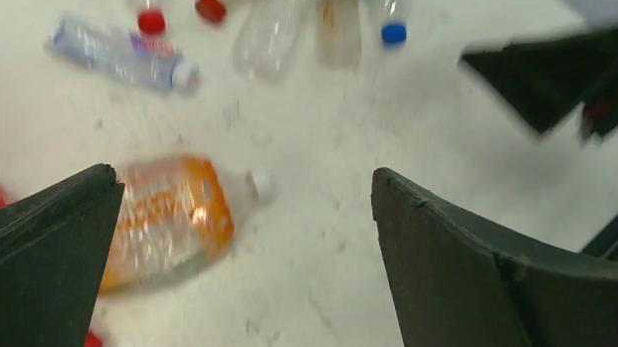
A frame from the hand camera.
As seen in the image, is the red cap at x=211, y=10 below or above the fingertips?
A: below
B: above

B: above

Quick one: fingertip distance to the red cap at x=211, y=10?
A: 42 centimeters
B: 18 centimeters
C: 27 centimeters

A: 42 centimeters

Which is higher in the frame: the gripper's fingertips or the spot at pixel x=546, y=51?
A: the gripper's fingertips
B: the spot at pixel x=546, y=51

B: the spot at pixel x=546, y=51

